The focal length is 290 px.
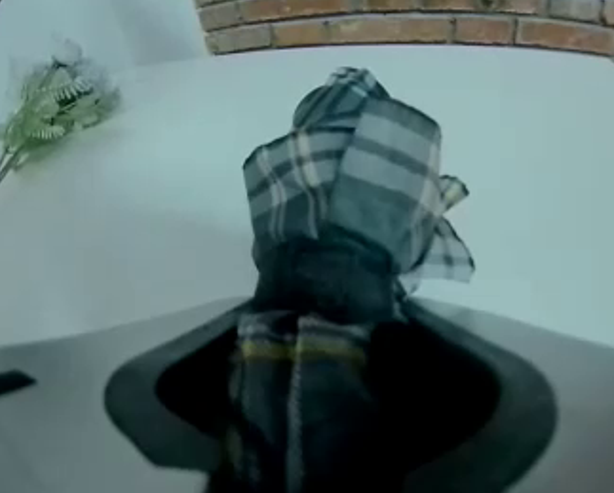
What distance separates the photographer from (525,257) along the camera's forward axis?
0.388 ft

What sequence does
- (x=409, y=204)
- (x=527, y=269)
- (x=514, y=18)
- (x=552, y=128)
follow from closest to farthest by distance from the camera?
(x=409, y=204), (x=527, y=269), (x=552, y=128), (x=514, y=18)

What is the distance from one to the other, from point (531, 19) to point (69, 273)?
703 mm

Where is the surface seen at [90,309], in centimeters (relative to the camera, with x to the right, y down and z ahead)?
(-11.7, 4.1, 14.4)

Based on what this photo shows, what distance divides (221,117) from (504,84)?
27.3 cm

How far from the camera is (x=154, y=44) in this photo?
0.429 metres

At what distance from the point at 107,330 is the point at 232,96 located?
23.5cm

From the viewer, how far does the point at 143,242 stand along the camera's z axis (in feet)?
0.545

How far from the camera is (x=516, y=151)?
0.512 ft

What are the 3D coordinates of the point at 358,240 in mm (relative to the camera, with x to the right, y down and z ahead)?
(15, -1, 86)

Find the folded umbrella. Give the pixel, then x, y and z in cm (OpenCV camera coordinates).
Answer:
(346, 172), at (1.2, -2.2, 8.6)

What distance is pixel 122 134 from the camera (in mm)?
258

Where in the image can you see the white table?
[603, 183]

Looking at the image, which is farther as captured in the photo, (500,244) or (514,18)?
(514,18)

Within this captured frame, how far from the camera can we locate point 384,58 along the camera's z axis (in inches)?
10.39

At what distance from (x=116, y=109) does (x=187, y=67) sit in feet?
0.407

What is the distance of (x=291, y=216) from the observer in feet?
0.311

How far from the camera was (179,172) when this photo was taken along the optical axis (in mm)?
201

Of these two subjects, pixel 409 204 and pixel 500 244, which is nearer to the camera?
pixel 409 204
